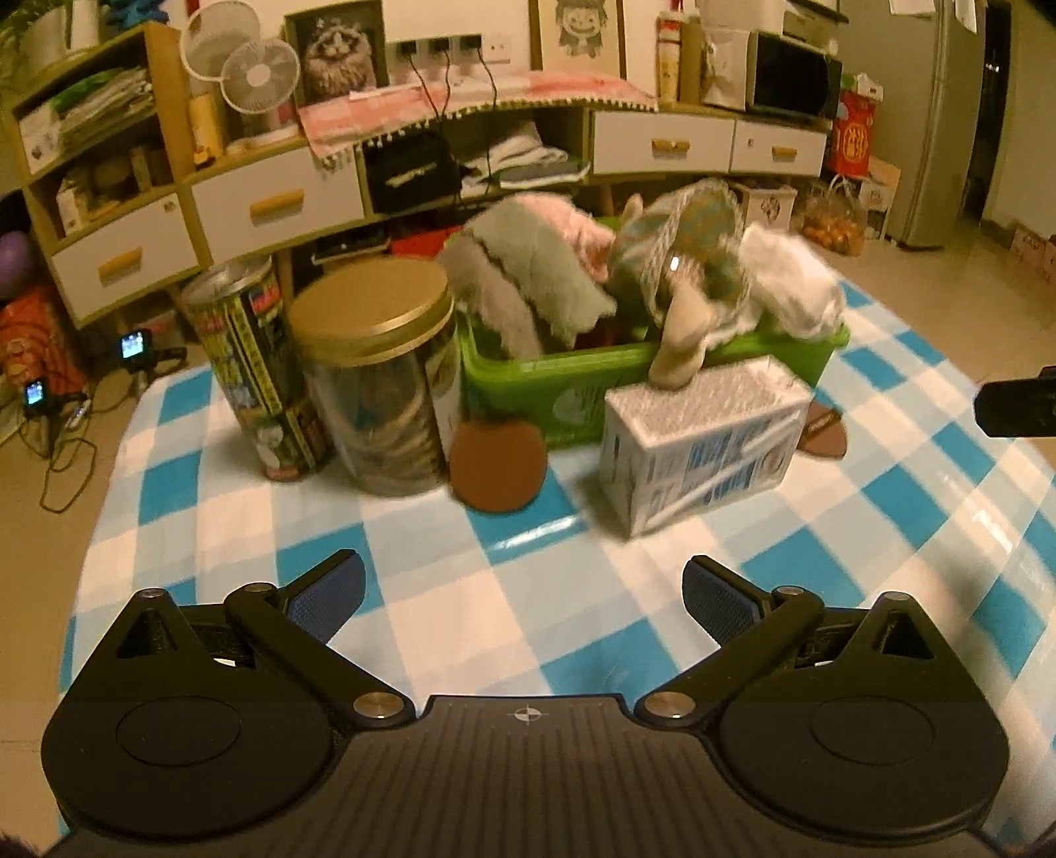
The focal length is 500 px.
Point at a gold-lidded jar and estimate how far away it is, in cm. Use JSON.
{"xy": [371, 326], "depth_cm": 19.9}
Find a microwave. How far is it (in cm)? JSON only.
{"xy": [753, 70], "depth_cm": 94.5}
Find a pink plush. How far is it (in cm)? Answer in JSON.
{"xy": [592, 239], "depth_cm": 28.8}
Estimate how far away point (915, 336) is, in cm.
38.6
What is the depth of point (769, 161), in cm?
119.9
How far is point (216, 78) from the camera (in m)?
0.698
